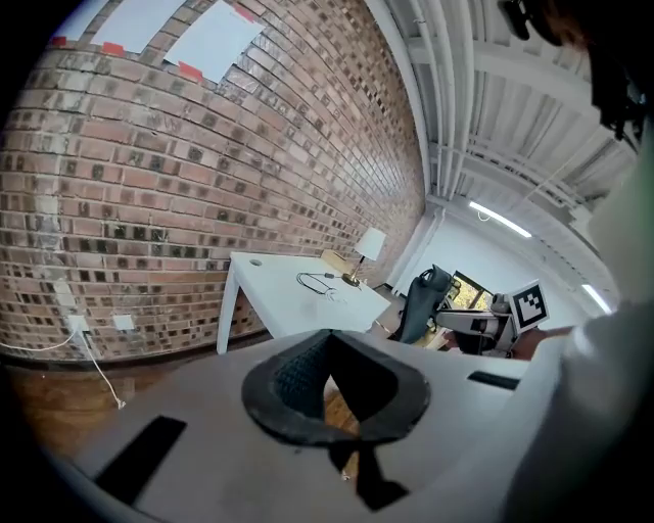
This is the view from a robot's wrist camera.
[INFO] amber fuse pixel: Not in frame
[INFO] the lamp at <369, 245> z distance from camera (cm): 89.9
